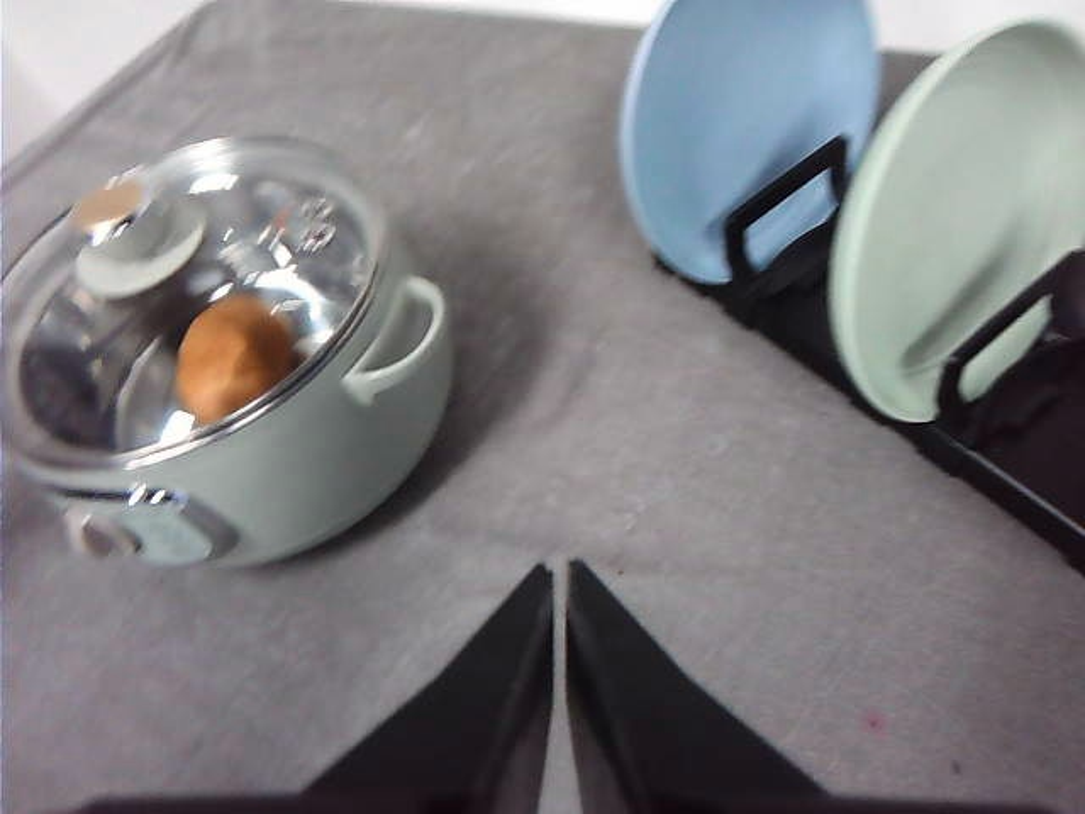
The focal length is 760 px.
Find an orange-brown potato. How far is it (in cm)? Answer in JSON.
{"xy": [234, 351], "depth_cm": 44.0}
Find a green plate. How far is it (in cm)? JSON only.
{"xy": [967, 195], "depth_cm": 40.2}
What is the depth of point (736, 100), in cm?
47.5
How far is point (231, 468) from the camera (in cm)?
37.5
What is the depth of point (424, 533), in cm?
46.3
